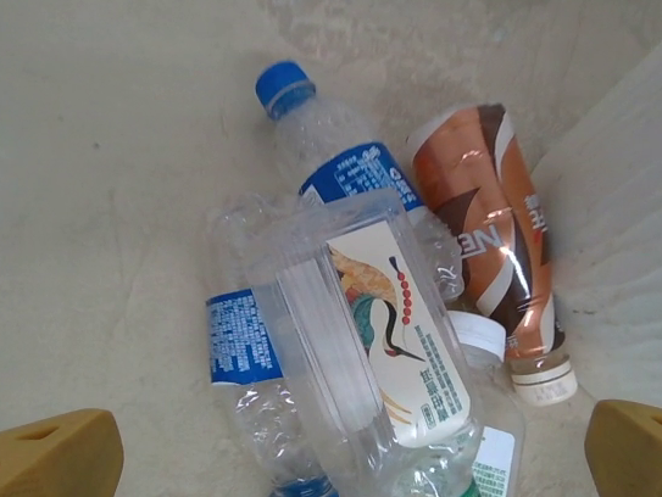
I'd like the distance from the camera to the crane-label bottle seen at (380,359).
Around 15.4 cm

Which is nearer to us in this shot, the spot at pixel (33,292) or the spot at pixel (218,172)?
The spot at pixel (33,292)

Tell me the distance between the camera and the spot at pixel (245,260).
Around 21.0 cm

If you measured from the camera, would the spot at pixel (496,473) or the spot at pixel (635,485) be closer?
The spot at pixel (635,485)

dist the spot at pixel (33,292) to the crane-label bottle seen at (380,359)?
Around 18.4 cm

